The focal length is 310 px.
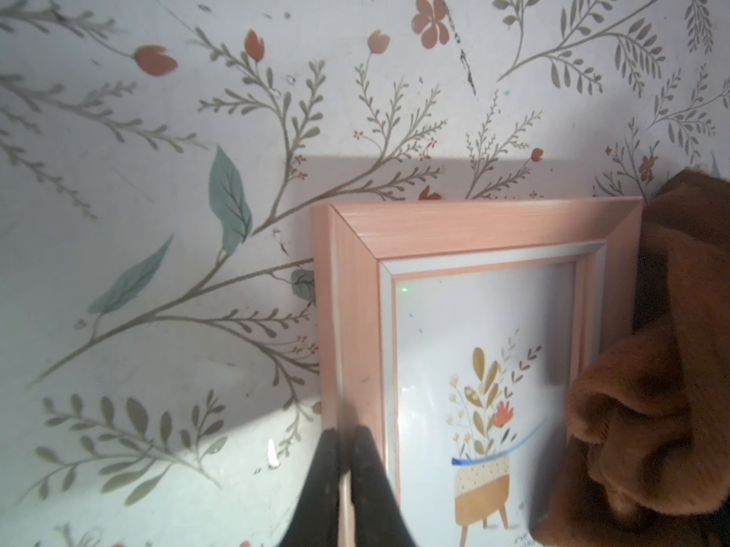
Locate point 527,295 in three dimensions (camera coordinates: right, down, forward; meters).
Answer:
(0.065, 0.008, 0.126)

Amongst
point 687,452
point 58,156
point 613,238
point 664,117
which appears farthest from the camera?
point 664,117

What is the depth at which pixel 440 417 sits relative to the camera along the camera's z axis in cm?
11.7

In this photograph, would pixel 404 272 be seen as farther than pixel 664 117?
No

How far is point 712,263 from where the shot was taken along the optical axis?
0.345 ft

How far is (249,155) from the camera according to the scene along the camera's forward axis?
0.087 meters

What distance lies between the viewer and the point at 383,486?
0.067 meters

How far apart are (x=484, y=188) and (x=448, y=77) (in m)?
0.040

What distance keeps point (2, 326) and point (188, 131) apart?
0.207 feet

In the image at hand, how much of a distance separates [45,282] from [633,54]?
0.777 ft

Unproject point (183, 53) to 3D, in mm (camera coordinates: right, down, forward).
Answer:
(-47, -54, 78)

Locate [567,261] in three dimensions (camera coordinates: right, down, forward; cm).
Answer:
(8.3, -0.5, 12.9)

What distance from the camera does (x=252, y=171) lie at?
0.288ft

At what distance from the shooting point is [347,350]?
0.295ft

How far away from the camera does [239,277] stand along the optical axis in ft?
0.296

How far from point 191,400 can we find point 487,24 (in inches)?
6.10

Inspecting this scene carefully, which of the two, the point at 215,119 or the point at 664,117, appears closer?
the point at 215,119

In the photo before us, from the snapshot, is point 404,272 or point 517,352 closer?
point 404,272

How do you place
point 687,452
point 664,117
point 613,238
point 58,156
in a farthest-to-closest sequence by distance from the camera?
point 664,117
point 613,238
point 687,452
point 58,156

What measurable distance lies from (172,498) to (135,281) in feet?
0.205

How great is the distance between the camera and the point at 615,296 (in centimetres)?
13.2

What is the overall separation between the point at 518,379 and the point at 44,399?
15.6 cm

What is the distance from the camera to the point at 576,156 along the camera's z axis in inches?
5.43
